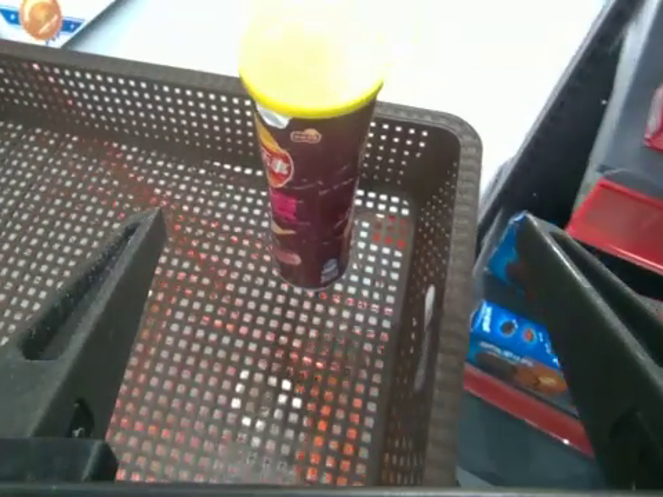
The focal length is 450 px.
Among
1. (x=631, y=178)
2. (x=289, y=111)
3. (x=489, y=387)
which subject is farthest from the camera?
(x=489, y=387)

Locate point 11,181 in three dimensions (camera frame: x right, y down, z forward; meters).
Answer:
(-0.306, -0.064, 0.411)

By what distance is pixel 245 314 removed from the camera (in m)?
0.359

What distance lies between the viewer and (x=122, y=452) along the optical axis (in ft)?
1.001

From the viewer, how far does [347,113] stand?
190 mm

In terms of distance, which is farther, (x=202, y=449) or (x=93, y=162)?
(x=93, y=162)

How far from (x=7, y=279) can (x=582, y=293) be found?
1.386ft

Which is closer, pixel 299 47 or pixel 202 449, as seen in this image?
pixel 299 47

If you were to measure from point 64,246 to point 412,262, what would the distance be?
0.993 ft

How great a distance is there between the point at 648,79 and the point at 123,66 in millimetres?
402

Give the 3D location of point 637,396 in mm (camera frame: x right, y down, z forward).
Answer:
(54, 27, 83)

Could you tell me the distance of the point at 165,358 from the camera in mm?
338

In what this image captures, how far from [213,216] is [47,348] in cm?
32.8

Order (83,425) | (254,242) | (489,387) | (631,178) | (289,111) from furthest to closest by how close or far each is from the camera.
(489,387) > (254,242) > (631,178) > (289,111) > (83,425)

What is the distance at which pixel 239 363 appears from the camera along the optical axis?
1.113 ft

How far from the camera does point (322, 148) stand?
208 millimetres

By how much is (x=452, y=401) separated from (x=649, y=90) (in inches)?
9.72

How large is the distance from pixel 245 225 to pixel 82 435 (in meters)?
0.324

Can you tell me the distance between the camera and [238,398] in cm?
32.8

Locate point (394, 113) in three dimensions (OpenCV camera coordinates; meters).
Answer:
(0.050, -0.108, 0.366)

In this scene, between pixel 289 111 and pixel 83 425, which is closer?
pixel 83 425

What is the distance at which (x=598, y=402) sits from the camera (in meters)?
0.093

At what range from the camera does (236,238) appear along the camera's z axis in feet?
1.284
